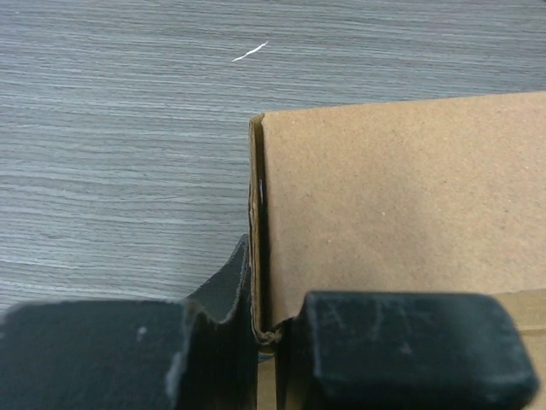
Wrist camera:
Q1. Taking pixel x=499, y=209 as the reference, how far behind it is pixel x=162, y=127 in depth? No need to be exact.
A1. 12 cm

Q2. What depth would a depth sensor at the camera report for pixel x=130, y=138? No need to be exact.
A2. 19 cm

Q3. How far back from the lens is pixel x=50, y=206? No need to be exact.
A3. 17 cm

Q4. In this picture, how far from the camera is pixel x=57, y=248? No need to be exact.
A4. 16 cm

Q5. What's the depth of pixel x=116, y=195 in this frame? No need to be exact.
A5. 17 cm

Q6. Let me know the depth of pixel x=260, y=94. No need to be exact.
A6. 19 cm

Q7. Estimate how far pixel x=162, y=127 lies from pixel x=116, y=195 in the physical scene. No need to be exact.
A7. 5 cm

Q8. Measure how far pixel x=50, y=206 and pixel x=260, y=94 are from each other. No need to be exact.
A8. 13 cm

